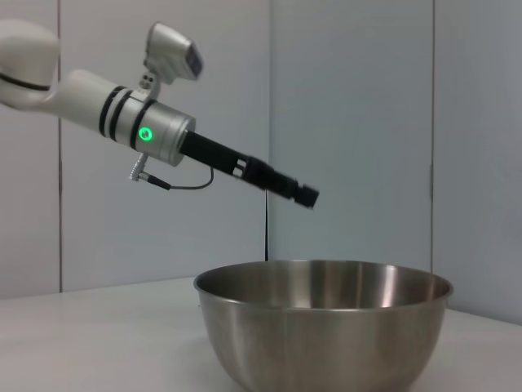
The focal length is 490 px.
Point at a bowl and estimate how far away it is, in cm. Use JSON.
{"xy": [318, 326], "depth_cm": 36.0}
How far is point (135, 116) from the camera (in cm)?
49.3
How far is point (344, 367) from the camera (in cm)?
36.4
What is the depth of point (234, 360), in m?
0.398
